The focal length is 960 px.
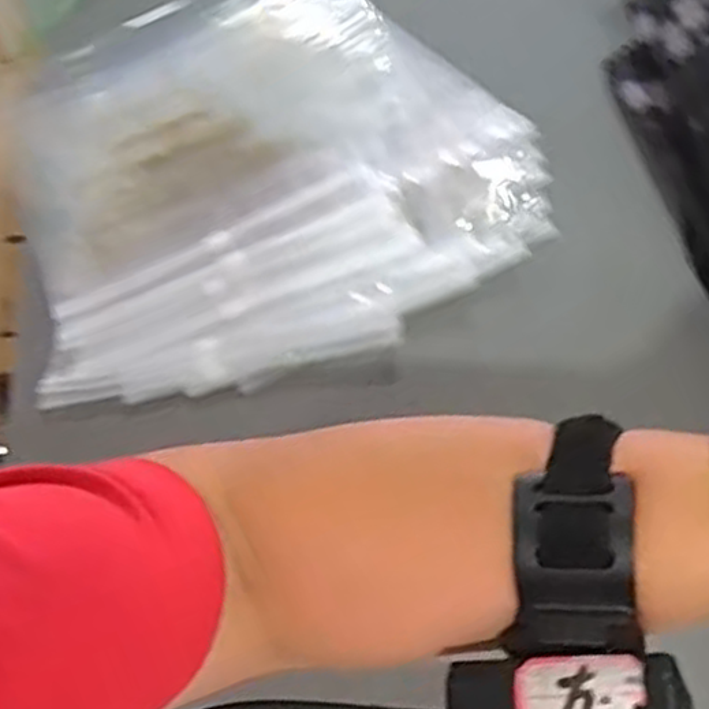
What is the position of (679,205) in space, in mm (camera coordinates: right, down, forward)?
(179, -82, 524)

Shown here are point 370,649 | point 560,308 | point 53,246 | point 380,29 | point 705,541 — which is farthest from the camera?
point 380,29

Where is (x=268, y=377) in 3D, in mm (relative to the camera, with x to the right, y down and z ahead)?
(-45, 12, 513)

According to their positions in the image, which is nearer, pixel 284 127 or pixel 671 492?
pixel 671 492

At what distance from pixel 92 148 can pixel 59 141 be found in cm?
2.4

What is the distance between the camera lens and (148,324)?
0.534 m

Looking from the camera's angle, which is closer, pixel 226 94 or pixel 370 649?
pixel 370 649

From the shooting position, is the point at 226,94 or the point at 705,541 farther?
the point at 226,94

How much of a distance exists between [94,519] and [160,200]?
34.9 cm

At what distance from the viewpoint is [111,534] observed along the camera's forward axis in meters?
0.276

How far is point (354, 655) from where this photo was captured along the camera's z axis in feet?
1.053

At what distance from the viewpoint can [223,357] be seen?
51.1 centimetres

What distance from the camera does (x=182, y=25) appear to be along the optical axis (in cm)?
65.4

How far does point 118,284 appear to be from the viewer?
55.7 cm

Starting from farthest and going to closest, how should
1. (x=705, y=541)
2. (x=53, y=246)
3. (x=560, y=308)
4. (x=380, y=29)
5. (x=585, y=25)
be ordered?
(x=585, y=25), (x=380, y=29), (x=53, y=246), (x=560, y=308), (x=705, y=541)

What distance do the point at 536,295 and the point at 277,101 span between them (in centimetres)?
22.2

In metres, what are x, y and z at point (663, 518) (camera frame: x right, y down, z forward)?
(0.090, 0.048, 0.277)

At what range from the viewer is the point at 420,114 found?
0.613 m

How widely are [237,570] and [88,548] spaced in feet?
0.198

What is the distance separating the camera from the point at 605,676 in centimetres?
27.3

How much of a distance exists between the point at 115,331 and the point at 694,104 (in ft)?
1.125

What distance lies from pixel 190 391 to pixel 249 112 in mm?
205

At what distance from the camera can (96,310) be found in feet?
1.803
